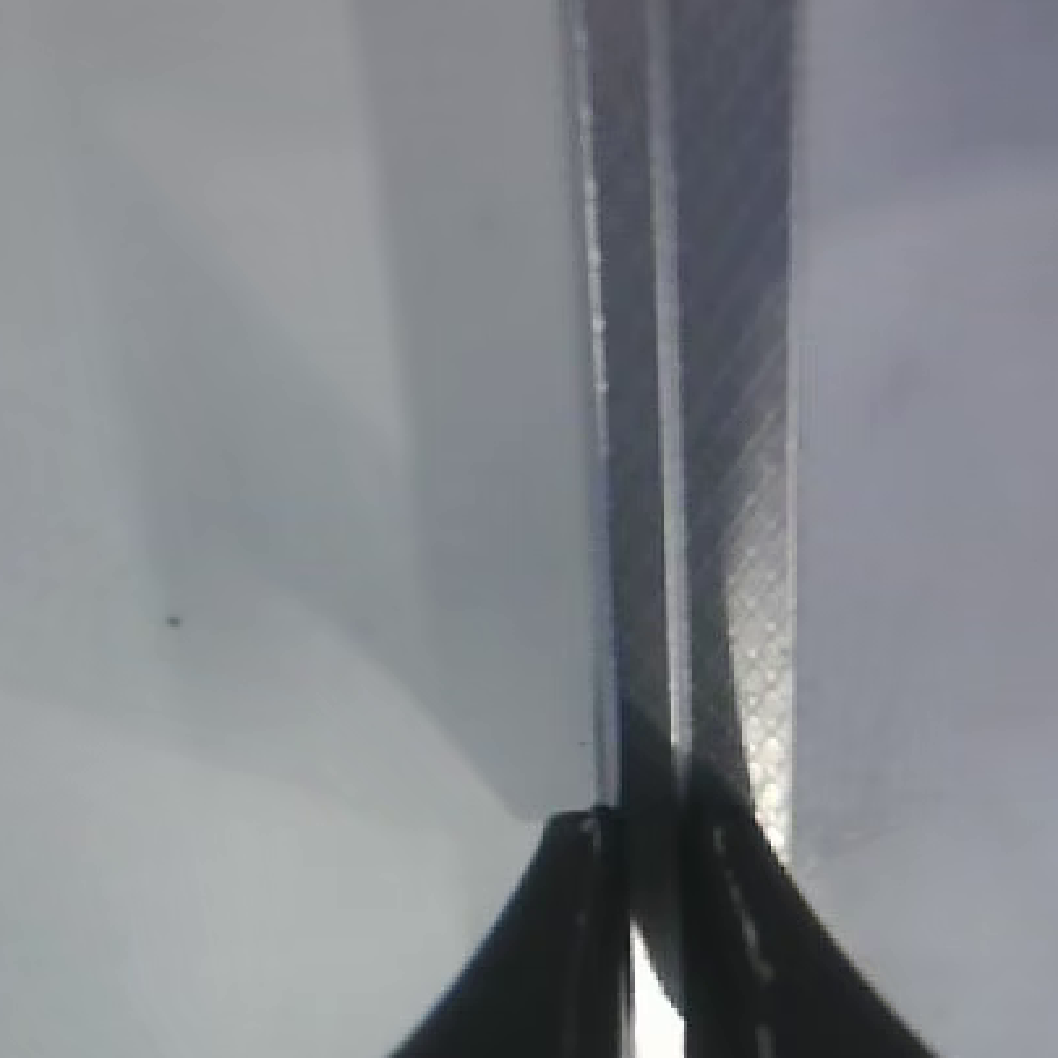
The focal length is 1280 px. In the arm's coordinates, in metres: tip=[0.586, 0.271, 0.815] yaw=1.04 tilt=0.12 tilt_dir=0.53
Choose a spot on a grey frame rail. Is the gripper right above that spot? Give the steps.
Grey frame rail: at (696, 382)
Going straight down, the gripper lands at: (636, 823)
Gap right in the picture ≈ 0.005 m
Gap up in the picture ≈ 0.048 m
Picture right, in the arm's axes = (cos(yaw), sin(yaw)) = (cos(1.04), sin(1.04)) = (0.506, 0.862)
Picture up, in the arm's axes = (-sin(yaw), cos(yaw)) = (-0.862, 0.506)
Move = gap right × picture right + gap up × picture up = 0.005 × (0.506, 0.862) + 0.048 × (-0.862, 0.506) = (-0.039, 0.029) m
Goal = tip + move = (0.586, 0.271) + (-0.039, 0.029) = (0.547, 0.300) m
Distance to move = √((-0.039)² + 0.029²) = 0.049 m
Lined up (within 0.02 m)? 0.049 ≥ 0.02, so no
